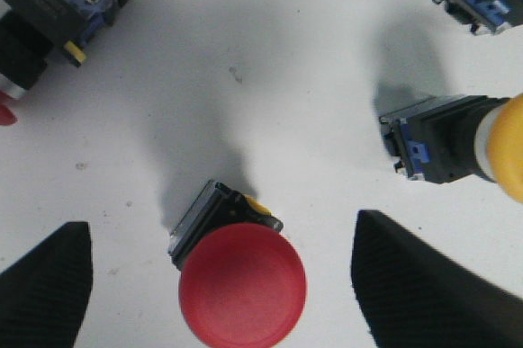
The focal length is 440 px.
**The red button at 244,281 is where the yellow cap at 506,138 has to end up. Which way does it move, left or right?**
left

**I'm curious, is the red button wider than 8 cm?**
nope

**Moving the yellow cap at 506,138 toward the red button: up or down, as seen in the picture?**
down

